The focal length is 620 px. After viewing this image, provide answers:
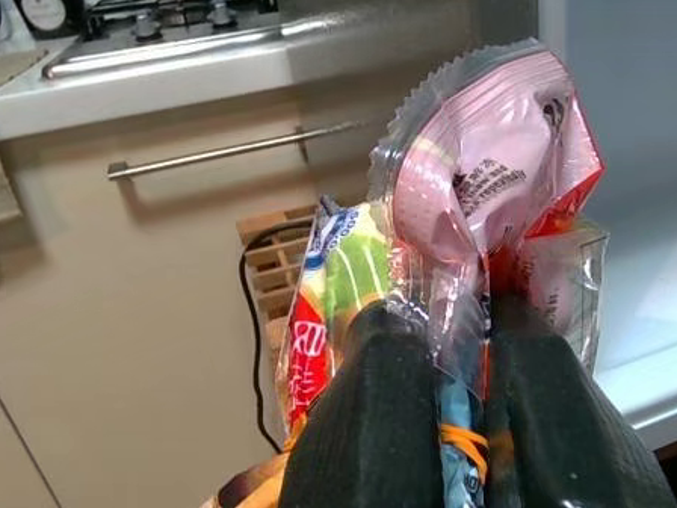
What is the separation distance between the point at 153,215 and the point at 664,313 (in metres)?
0.48

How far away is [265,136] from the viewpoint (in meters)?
0.63

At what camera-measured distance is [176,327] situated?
2.311 feet

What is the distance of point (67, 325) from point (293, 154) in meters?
0.30

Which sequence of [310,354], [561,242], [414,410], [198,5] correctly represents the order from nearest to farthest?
1. [414,410]
2. [561,242]
3. [310,354]
4. [198,5]

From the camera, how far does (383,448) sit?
2.43 inches

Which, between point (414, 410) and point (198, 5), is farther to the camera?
point (198, 5)

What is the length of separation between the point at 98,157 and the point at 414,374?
1.949 feet

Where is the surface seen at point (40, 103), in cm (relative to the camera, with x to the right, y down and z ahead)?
(-26.0, -13.2, 56.7)

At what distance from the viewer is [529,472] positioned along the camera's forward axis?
0.198 feet

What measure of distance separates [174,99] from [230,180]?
0.10m

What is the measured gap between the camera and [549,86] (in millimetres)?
84

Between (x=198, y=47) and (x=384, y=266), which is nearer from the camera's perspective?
(x=384, y=266)

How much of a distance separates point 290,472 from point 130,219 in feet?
2.00

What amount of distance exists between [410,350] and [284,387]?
0.195 feet

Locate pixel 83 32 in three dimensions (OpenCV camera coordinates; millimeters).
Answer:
(-336, -294, 851)

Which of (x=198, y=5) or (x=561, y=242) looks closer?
(x=561, y=242)

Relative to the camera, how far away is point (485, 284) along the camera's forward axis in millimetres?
82

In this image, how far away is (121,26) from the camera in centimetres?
79.4

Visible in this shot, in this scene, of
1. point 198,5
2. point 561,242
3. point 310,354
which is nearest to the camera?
point 561,242

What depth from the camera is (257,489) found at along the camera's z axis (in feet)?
0.30

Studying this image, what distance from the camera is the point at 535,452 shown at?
61mm

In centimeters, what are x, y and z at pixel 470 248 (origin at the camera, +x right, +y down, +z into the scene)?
(1.8, -0.1, 8.0)
